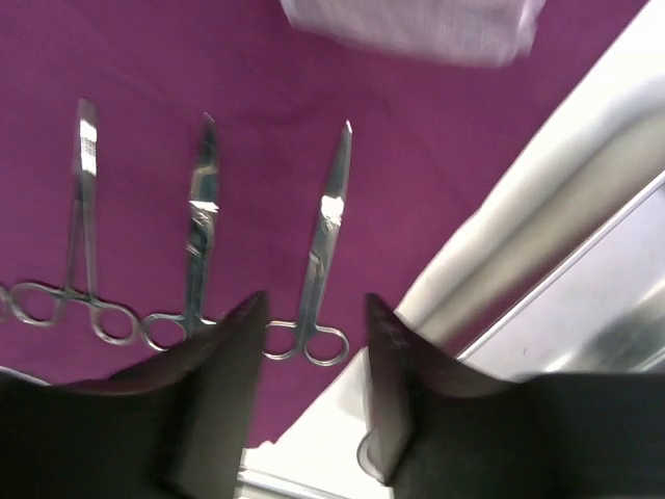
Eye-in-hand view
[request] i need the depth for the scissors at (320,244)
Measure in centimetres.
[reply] Around 19.8 centimetres.
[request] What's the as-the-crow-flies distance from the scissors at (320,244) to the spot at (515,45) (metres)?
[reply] Around 0.113 metres.
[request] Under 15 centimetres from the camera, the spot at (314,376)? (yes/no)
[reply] No.
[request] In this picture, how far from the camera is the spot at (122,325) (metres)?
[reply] Around 0.218 metres.
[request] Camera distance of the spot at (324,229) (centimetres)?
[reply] Around 19.4 centimetres.
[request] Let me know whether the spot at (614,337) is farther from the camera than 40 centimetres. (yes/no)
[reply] No.
